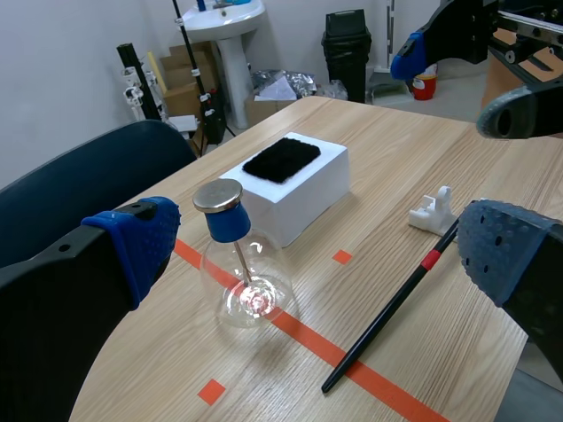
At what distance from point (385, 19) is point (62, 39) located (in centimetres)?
208.6

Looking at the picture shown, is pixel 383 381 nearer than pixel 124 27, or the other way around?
pixel 383 381

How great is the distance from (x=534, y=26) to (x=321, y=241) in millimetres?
315

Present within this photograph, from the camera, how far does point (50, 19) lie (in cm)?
150.5

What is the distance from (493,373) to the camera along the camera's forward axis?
0.307m

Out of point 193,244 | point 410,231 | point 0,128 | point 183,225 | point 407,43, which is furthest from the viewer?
point 0,128

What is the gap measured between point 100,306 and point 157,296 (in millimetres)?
386

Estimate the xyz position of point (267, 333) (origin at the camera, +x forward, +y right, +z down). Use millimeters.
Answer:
(376, -15, 133)

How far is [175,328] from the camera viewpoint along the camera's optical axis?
15.65 inches

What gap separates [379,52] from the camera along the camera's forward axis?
268.2cm

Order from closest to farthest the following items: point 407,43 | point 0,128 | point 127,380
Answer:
1. point 407,43
2. point 127,380
3. point 0,128

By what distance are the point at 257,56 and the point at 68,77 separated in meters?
1.451

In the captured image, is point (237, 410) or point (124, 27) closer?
point (237, 410)

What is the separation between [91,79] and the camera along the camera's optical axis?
5.636 ft

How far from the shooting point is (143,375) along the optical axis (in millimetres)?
357

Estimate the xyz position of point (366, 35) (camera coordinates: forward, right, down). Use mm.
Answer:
(2387, 583, -1207)

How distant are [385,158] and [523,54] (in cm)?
35.5

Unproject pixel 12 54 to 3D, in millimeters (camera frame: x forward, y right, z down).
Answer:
(1338, -1023, -597)

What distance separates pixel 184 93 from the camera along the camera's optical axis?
7.382ft

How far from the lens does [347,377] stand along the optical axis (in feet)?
1.066

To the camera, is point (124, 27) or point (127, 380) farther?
point (124, 27)

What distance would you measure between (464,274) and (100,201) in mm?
628

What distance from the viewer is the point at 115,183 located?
0.690 m
